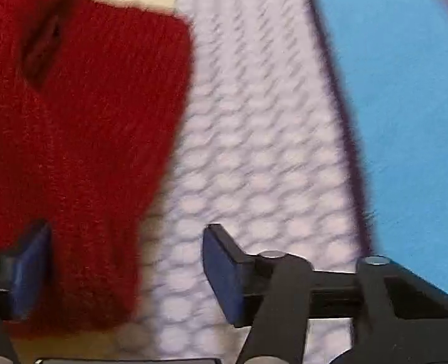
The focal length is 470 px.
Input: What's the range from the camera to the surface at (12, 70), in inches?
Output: 7.2 inches
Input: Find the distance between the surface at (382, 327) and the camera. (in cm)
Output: 7.2 centimeters
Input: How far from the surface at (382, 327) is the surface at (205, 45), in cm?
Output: 27.5 centimeters
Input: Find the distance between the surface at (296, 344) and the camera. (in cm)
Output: 6.9 centimeters
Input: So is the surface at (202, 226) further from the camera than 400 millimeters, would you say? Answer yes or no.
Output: No
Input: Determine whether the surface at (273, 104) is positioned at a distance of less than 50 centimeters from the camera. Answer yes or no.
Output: Yes
